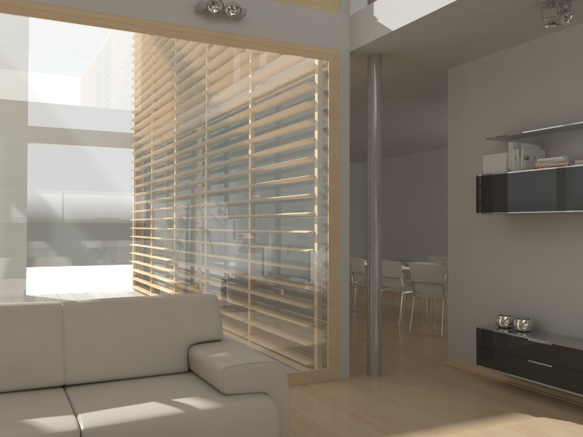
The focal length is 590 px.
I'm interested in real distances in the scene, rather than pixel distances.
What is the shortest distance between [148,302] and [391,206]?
959 cm

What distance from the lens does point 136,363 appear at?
3139mm

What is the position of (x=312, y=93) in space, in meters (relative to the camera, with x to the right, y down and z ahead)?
(0.17, -1.00, 4.73)

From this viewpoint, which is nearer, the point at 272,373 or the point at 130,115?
the point at 272,373

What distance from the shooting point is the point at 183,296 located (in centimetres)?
342

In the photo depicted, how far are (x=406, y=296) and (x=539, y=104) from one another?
6379 mm

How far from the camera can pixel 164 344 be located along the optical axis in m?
3.24

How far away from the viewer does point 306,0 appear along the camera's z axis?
471 centimetres

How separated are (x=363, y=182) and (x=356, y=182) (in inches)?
6.5

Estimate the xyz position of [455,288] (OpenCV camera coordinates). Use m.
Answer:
(1.48, 0.63, 5.33)

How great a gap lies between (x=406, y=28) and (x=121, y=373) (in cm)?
307

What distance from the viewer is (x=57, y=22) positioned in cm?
385

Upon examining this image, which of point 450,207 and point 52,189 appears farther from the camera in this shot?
point 450,207

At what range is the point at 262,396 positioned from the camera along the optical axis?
9.50 feet

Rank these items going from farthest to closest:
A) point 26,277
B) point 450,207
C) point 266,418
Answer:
point 450,207 > point 26,277 > point 266,418

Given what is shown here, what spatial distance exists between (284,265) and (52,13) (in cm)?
242

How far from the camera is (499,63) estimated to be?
16.1ft

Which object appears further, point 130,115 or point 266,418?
point 130,115

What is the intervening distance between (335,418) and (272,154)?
1991 mm

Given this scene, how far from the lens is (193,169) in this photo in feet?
14.0

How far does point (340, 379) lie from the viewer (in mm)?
4808

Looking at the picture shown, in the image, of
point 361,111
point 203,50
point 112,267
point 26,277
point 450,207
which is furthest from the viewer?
point 361,111

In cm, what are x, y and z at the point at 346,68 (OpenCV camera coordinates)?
(46, -124, 488)
